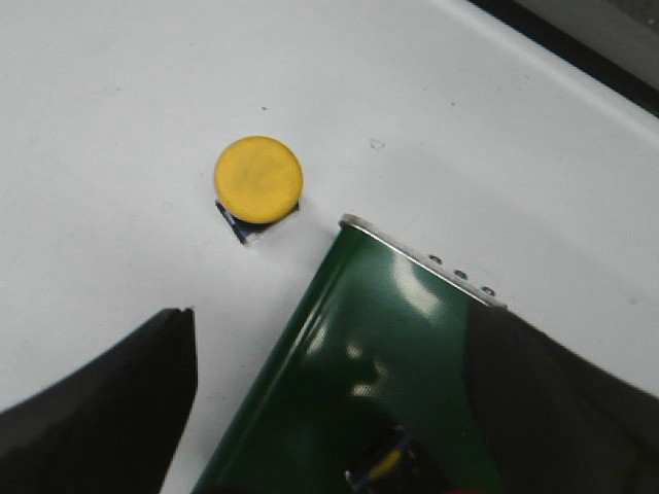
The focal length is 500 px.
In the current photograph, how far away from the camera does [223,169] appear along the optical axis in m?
0.216

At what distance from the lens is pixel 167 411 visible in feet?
0.327

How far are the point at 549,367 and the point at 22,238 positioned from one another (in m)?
0.274

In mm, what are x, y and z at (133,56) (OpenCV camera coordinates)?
(-115, -98, 296)

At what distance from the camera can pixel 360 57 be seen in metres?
0.314

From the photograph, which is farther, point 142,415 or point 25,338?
point 25,338

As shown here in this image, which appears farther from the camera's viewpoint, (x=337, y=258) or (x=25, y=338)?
(x=25, y=338)

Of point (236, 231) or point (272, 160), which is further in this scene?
point (236, 231)

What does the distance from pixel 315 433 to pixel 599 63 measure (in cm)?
29.0

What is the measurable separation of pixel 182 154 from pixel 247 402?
14.7cm

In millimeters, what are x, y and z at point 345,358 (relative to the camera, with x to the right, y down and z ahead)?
(6, 57, 213)

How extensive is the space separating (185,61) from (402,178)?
5.74 inches

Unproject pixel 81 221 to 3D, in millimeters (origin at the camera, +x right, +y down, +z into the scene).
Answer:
(-135, -1, 277)

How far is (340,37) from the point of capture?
12.38 inches

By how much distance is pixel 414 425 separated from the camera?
212 mm

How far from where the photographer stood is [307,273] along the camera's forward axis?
0.287 m

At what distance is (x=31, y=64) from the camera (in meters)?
0.288

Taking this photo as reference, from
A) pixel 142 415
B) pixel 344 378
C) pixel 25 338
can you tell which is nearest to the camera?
pixel 142 415

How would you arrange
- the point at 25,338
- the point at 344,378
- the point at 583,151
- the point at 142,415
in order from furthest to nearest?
the point at 583,151, the point at 25,338, the point at 344,378, the point at 142,415

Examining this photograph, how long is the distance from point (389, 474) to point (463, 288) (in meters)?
0.083

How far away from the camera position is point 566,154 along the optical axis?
32.1 cm

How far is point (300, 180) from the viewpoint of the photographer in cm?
22.1

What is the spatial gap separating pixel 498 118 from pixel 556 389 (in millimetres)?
265
